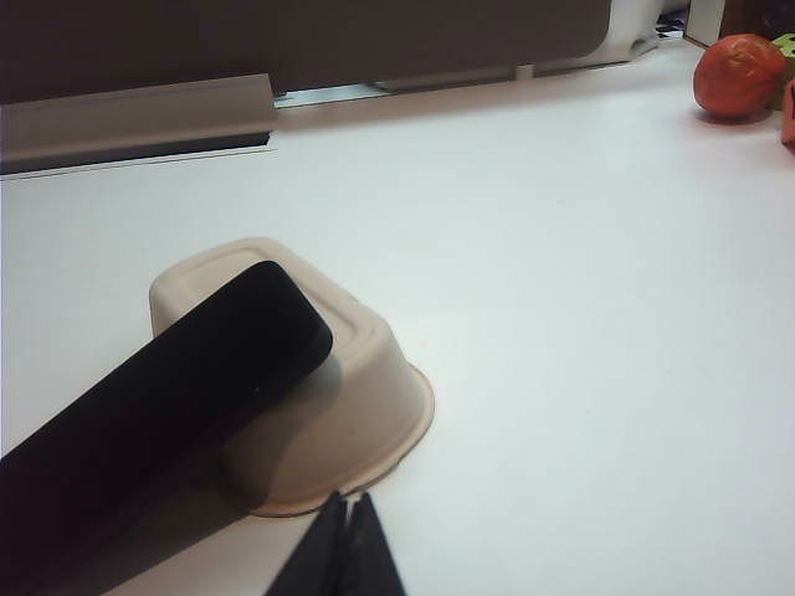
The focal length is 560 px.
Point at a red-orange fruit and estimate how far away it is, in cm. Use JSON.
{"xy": [740, 76], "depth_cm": 51.9}
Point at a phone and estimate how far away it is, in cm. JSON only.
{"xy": [163, 397], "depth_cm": 23.1}
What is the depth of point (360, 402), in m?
0.25
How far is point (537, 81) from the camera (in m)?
0.71
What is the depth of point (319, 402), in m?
0.24
